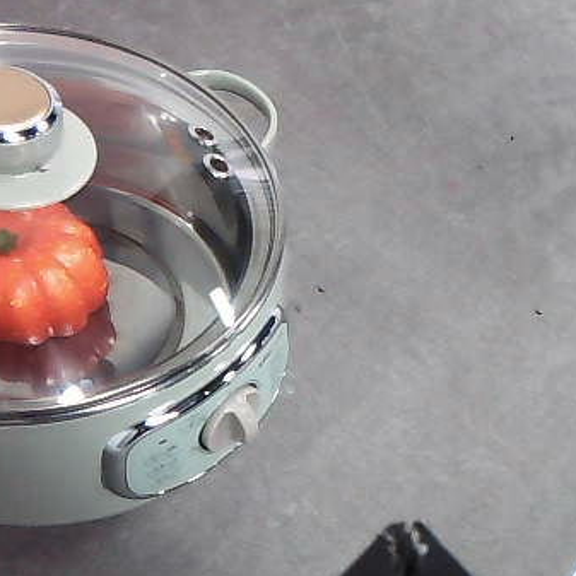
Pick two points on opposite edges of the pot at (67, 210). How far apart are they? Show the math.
Physical size: about 26.6 cm
Endpoints: (67, 31), (67, 523)
Apparent size = 523 - 31 = 492 px
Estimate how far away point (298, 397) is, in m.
0.51
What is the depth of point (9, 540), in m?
0.43
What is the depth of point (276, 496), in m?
0.47
